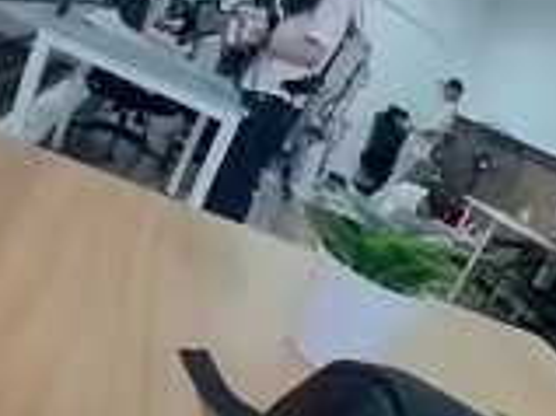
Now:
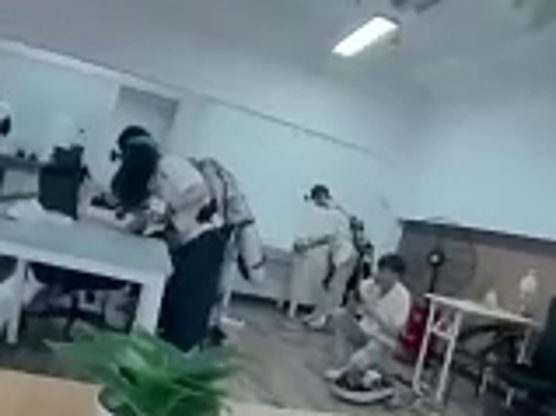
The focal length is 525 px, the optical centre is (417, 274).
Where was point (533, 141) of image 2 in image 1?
out of view
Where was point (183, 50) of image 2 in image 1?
out of view
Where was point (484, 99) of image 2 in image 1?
out of view
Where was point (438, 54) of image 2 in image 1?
out of view
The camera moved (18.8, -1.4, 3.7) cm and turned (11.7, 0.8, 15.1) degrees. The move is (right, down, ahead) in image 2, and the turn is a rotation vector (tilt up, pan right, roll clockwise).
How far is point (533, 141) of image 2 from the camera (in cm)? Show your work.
In image 1: out of view, so can't triangulate
Depth ~ 441.9 cm
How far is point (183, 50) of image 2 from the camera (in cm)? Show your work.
In image 1: out of view, so can't triangulate
Depth ~ 522.8 cm
